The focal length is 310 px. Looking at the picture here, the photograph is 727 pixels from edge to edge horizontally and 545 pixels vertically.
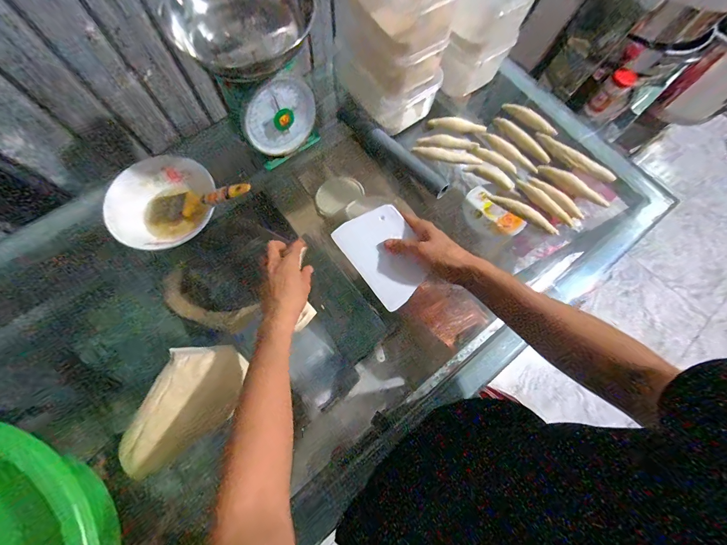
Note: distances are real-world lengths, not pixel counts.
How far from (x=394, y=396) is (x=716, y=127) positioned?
7.469 ft

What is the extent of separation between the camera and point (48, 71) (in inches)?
22.09

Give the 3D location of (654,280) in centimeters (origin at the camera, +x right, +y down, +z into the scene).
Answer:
(131.2, 3.4, 139.9)

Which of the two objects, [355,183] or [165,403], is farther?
[355,183]

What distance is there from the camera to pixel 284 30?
1.471ft

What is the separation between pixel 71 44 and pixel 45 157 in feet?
0.672

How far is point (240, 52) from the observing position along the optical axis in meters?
0.453

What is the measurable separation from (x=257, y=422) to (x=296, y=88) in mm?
504

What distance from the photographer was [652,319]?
1342mm

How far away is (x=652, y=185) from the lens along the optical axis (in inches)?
24.11

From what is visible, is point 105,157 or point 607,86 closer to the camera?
point 105,157

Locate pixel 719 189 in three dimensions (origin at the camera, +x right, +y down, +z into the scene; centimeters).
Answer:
(170.4, -39.7, 148.5)

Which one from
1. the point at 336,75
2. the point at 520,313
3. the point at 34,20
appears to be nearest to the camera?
the point at 520,313

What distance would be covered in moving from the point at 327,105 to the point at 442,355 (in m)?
0.922

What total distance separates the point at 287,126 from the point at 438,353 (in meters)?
0.854

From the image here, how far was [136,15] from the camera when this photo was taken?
588mm

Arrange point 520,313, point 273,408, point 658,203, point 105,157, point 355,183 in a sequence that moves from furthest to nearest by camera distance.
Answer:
1. point 355,183
2. point 105,157
3. point 658,203
4. point 520,313
5. point 273,408

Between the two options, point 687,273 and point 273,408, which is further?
point 687,273

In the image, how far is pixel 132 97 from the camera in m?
0.678

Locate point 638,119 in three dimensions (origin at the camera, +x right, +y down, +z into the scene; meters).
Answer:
(1.249, -0.697, 1.413)

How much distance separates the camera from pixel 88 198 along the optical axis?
2.128ft

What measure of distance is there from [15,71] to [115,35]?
17.3 cm

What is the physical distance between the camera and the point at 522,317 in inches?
15.58
